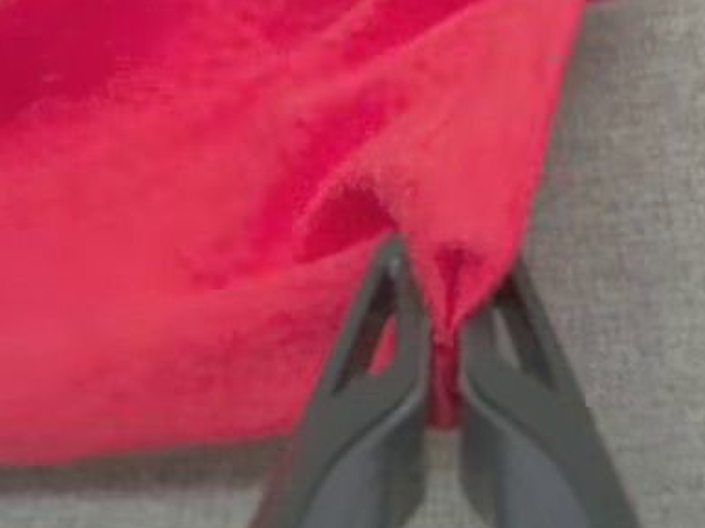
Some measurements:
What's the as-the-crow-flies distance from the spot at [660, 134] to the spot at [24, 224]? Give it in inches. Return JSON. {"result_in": 4}
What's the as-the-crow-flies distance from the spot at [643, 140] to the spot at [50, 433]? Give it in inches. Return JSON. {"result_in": 4}
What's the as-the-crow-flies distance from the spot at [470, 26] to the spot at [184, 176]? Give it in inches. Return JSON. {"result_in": 2}
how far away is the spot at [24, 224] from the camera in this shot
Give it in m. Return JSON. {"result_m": 0.17}
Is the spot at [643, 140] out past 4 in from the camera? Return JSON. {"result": true}
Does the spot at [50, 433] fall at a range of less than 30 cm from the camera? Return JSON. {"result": true}
